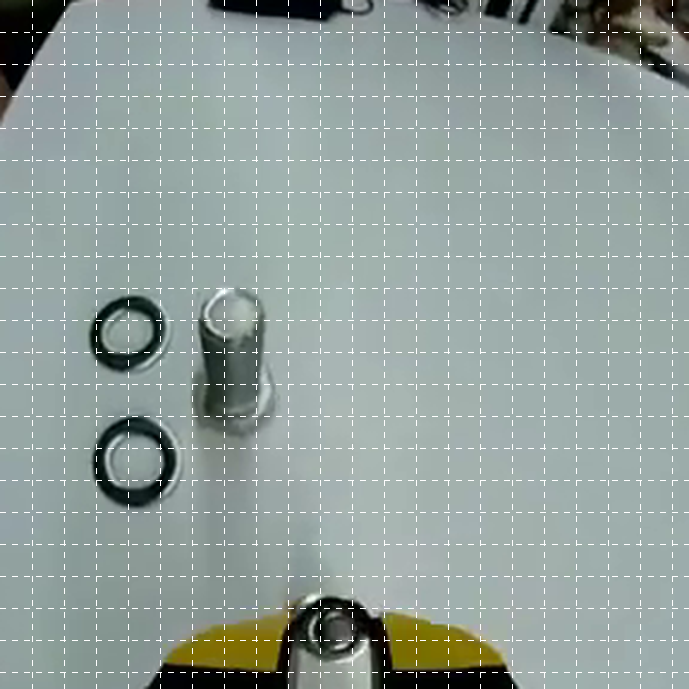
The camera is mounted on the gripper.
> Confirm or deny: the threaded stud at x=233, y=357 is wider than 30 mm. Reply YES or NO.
NO
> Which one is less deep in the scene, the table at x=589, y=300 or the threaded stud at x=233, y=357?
the threaded stud
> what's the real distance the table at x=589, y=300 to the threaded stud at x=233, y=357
roughly 213 mm
